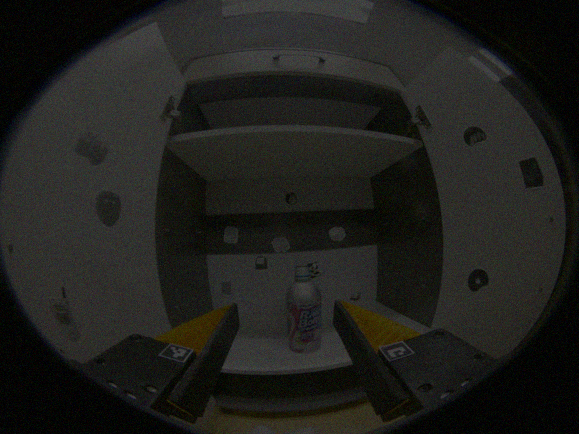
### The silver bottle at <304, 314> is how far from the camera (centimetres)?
27.0

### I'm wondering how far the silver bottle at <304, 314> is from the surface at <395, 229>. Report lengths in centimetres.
31.8

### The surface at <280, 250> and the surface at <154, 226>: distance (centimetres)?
31.8

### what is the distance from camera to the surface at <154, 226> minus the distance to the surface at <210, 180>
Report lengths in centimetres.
-25.3

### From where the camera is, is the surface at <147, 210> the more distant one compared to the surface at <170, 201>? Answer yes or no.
No

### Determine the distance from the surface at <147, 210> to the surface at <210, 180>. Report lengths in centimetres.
29.2

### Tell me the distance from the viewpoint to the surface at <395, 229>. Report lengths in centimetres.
42.6

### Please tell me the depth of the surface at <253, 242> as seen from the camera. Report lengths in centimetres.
47.9

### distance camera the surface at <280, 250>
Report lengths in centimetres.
48.4

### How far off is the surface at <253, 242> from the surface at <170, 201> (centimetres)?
24.3

